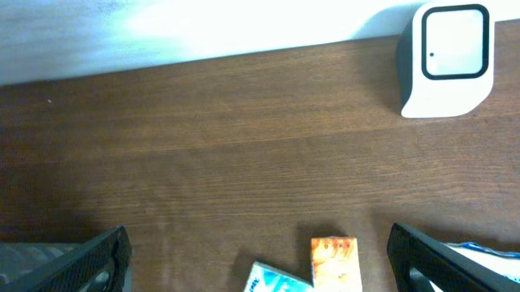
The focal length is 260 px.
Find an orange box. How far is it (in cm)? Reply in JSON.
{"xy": [336, 274], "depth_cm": 29.9}
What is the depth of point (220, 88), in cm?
41.6
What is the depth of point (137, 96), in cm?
43.0
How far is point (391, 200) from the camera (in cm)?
34.2
